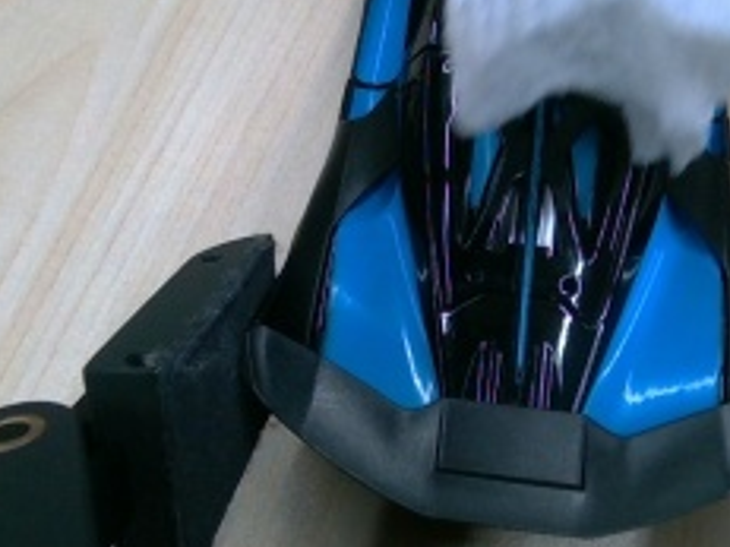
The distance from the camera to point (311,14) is 15.0 centimetres.
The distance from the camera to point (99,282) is 13.1 centimetres.
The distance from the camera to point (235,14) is 15.2 centimetres.
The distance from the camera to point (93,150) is 14.3 centimetres.
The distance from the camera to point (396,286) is 8.1 centimetres.
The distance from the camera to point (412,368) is 7.8 centimetres.
